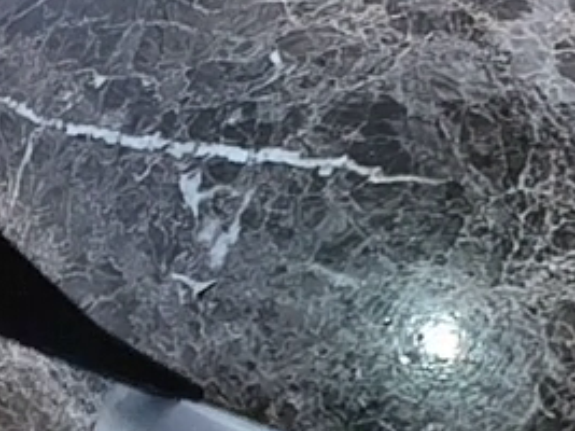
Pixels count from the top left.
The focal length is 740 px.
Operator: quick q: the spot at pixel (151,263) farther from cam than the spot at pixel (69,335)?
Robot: yep
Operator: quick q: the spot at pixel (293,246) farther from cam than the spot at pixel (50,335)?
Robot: yep
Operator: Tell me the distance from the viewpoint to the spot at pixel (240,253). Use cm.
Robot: 22.3 cm
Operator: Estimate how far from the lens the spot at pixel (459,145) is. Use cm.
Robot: 20.1 cm
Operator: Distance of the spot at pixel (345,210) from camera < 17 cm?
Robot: nope
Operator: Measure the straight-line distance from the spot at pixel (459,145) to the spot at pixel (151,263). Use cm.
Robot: 10.6 cm
